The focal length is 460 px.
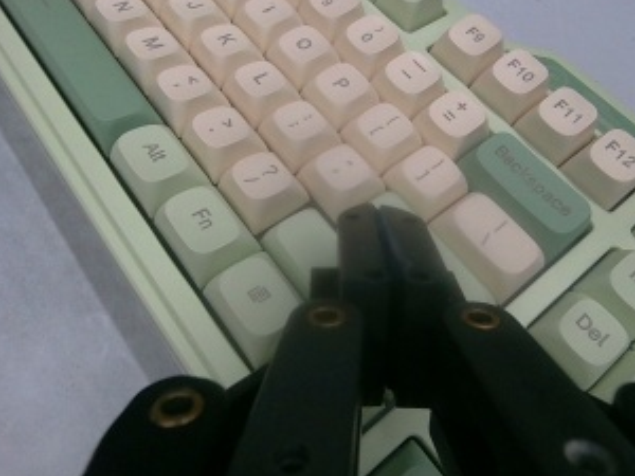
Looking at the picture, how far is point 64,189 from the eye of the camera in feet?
0.468

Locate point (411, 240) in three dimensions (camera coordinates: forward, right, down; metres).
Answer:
(0.086, 0.018, 0.000)

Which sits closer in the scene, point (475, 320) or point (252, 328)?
point (475, 320)

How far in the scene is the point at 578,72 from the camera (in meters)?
0.150

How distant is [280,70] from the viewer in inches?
5.54

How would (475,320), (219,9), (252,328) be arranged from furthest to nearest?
(219,9), (252,328), (475,320)

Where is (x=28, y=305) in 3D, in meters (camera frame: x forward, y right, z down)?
(0.125, -0.076, 0.018)

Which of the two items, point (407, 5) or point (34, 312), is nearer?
point (34, 312)

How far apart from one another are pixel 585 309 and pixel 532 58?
7.8 centimetres

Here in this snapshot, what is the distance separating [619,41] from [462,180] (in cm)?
16.5

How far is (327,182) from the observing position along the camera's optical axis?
0.118 metres

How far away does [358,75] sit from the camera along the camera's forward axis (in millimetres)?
135

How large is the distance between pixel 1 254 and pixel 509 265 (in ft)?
0.446

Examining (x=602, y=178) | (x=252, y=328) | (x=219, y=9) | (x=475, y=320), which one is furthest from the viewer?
(x=219, y=9)

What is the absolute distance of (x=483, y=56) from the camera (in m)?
0.139

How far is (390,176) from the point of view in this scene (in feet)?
0.406

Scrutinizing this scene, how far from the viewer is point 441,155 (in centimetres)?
12.4

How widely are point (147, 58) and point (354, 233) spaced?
3.42 inches

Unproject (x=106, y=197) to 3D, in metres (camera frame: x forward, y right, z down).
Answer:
(0.120, -0.054, -0.010)

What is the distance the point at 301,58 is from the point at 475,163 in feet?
0.198

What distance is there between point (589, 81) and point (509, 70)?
1.39 inches

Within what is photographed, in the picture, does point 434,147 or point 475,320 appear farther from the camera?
point 434,147

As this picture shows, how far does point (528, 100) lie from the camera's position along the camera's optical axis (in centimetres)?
13.4
